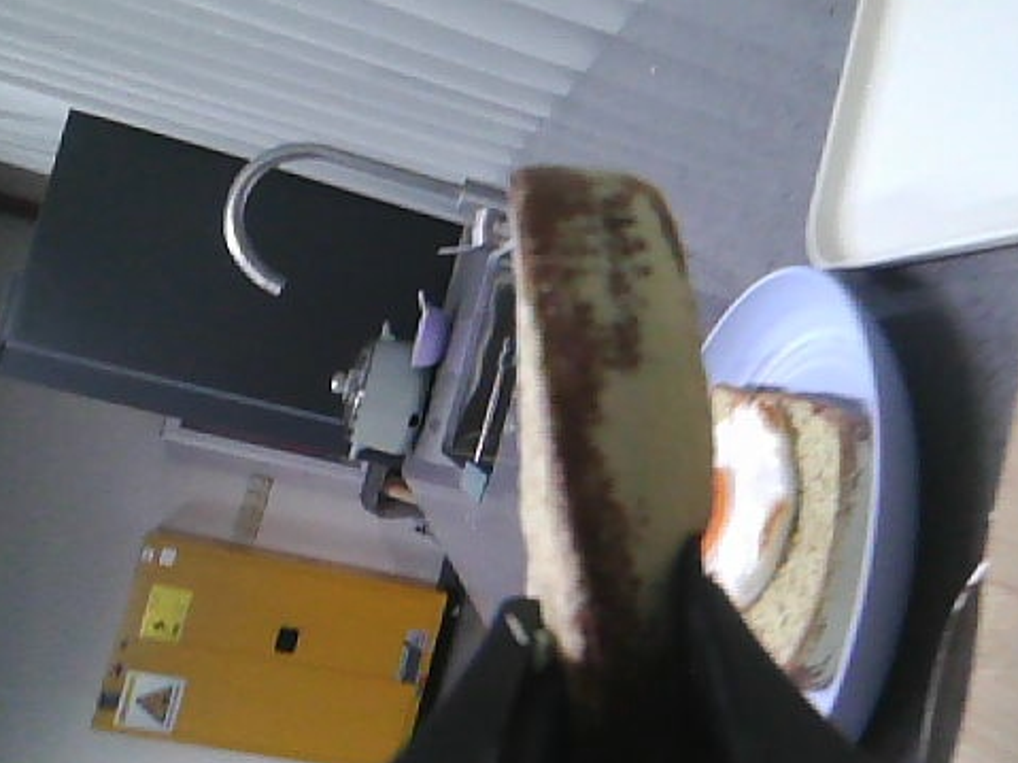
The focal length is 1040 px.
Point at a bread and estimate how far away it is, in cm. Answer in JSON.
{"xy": [800, 619], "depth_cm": 34.4}
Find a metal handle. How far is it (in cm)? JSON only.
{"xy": [285, 151], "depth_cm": 138.4}
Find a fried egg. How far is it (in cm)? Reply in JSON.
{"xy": [753, 441], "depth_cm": 39.2}
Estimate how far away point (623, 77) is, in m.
0.990
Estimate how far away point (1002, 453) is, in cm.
30.4
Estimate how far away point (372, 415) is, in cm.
212.5
